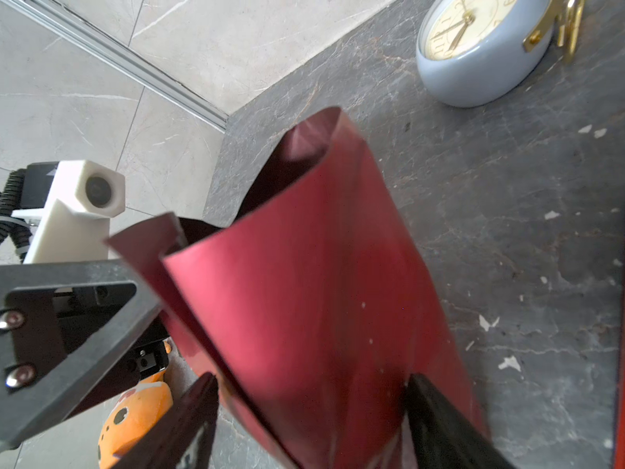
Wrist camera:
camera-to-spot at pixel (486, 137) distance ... 204 millimetres.
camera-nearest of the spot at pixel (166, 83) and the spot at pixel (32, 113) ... The spot at pixel (32, 113).
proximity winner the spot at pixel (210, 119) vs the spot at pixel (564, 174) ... The spot at pixel (564, 174).
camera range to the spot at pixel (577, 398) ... 138 millimetres.
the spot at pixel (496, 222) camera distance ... 185 millimetres.
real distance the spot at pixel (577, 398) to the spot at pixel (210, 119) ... 788 millimetres.
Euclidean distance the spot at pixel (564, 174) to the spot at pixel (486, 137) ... 58 millimetres.
